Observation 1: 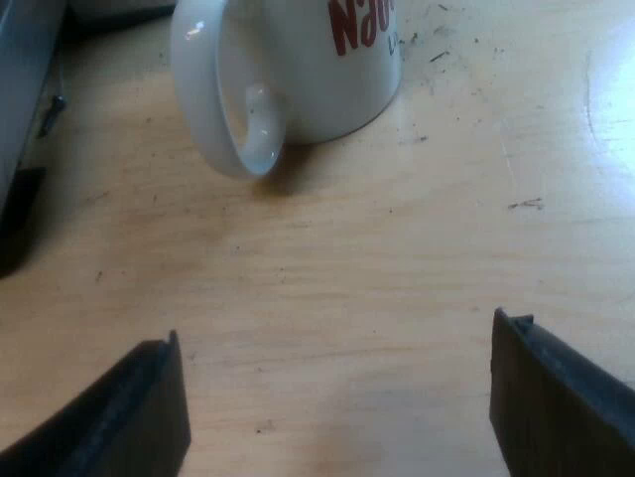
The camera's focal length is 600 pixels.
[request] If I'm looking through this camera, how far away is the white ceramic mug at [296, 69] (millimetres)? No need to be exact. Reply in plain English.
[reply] Around 234 mm.
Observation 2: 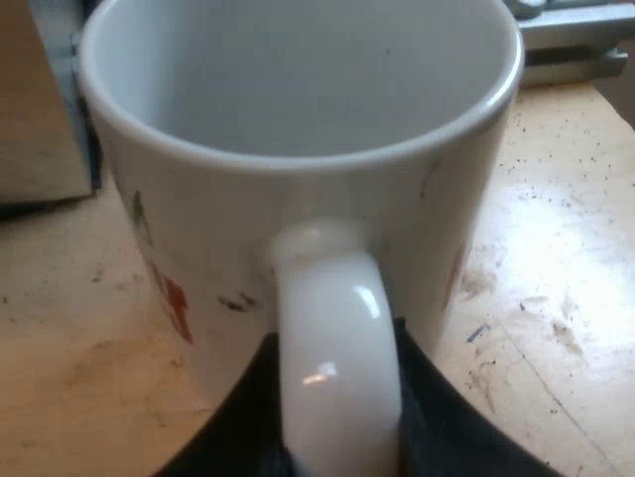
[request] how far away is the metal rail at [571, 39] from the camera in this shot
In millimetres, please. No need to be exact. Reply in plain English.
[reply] Roughly 266 mm from the viewpoint.
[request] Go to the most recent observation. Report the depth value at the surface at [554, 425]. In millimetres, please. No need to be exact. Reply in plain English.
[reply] That's 172 mm.
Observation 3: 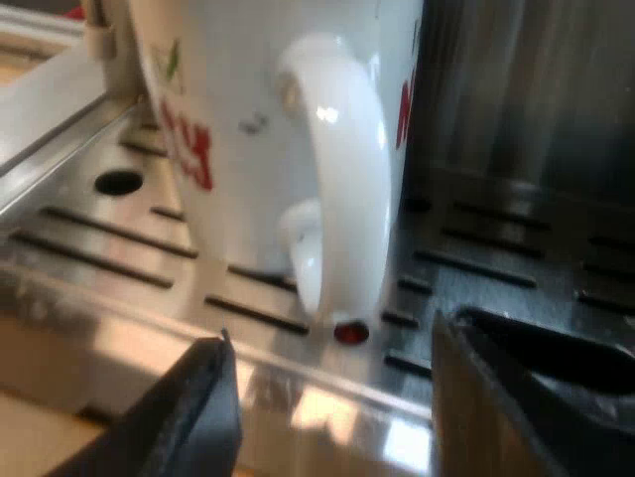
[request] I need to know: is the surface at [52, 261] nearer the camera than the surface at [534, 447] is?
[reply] No
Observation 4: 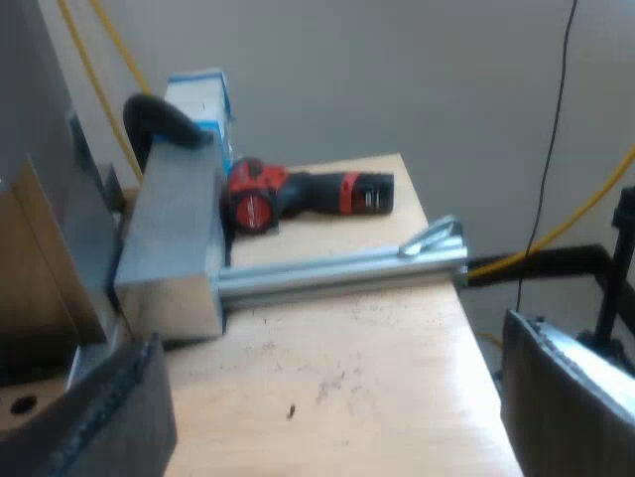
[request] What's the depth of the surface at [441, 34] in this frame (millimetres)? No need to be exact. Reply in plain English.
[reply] 1156 mm.
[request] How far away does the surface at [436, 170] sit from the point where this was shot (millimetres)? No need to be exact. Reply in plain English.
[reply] Maybe 1337 mm.
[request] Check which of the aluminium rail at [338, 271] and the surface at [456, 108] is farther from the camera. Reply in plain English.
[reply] That's the surface at [456, 108].
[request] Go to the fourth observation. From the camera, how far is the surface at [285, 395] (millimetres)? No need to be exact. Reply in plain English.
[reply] Depth: 506 mm.
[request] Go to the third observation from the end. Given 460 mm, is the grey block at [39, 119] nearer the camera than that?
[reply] Yes
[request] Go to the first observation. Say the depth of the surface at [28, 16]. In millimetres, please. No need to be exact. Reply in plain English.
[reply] Depth: 298 mm.
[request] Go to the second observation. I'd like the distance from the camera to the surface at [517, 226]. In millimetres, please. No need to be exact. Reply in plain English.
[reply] The camera is 225 mm from the surface at [517, 226].
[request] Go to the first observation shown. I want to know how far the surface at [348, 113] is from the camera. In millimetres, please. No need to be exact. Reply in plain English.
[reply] The surface at [348, 113] sits about 257 mm away.
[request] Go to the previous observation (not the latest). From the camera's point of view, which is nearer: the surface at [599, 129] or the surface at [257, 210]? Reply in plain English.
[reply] Going with the surface at [257, 210].
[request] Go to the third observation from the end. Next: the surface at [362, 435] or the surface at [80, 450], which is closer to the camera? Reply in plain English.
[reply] The surface at [362, 435], it seems.
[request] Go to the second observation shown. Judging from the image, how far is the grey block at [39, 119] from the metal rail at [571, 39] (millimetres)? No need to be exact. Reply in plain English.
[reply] I'd say 216 mm.
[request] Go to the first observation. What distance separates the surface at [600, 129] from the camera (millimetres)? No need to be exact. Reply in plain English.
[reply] About 239 mm.
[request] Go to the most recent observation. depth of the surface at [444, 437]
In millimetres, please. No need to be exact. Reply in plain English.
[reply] That's 459 mm.
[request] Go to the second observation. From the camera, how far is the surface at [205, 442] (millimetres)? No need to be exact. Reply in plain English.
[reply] 75 mm.
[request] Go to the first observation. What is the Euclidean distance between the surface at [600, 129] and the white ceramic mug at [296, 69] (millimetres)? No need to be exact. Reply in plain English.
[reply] 121 mm or so.
